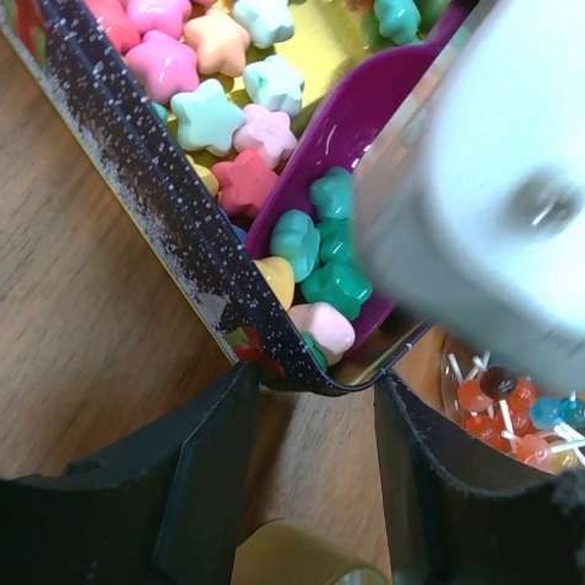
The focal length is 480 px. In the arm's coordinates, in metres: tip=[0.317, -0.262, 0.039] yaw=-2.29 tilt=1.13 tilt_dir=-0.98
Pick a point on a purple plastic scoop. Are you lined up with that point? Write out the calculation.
Purple plastic scoop: at (351, 116)
Where the gripper would land if it went straight down: (315, 374)
Error right in the image ≈ 0.008 m
Error up in the image ≈ 0.087 m
Image right, in the arm's axes = (cos(yaw), sin(yaw)) = (cos(-2.29), sin(-2.29)) = (-0.659, -0.752)
Image up, in the arm's axes = (-sin(yaw), cos(yaw)) = (0.752, -0.659)
Move = error right * image right + error up * image up = 0.008 * (-0.659, -0.752) + 0.087 * (0.752, -0.659) = (0.060, -0.063) m
New position = tip + move = (0.317, -0.262) + (0.060, -0.063) = (0.377, -0.325) m
Distance to move = sqrt(0.060^2 + (-0.063)^2) = 0.087 m
Lined up (within 0.02 m)? 0.087 >= 0.02, so no
